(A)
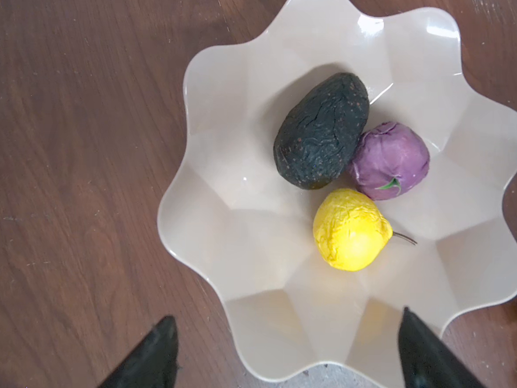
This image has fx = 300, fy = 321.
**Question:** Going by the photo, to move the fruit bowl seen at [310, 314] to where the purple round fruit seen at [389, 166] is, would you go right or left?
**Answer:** right

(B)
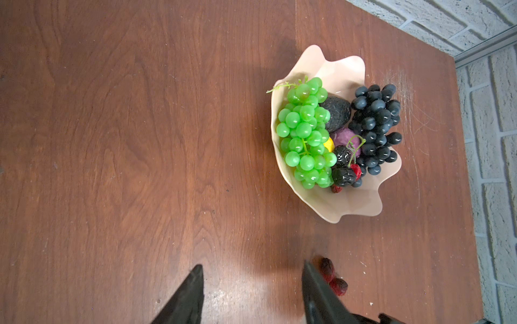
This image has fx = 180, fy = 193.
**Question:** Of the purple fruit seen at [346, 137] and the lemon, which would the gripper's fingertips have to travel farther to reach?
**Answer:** the purple fruit

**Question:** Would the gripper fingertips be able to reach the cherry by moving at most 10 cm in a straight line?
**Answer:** no

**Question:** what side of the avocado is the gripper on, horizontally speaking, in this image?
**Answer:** left

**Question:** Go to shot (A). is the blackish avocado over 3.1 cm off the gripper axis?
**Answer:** no

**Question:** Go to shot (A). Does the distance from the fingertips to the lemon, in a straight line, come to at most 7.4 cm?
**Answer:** no

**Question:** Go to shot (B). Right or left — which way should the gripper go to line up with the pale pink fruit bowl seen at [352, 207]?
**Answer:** right

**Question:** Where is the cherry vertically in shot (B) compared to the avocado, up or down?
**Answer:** down

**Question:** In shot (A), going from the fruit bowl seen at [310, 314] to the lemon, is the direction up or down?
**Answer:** up

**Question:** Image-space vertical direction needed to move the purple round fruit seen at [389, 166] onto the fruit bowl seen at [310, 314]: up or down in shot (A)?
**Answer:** down

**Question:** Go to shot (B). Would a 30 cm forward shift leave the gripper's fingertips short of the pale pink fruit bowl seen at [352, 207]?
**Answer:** no

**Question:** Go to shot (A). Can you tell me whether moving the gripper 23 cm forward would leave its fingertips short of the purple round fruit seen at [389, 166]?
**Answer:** no

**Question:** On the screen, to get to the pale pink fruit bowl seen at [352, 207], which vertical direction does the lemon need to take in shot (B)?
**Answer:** down

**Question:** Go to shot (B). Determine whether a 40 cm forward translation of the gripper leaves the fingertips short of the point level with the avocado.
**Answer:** no

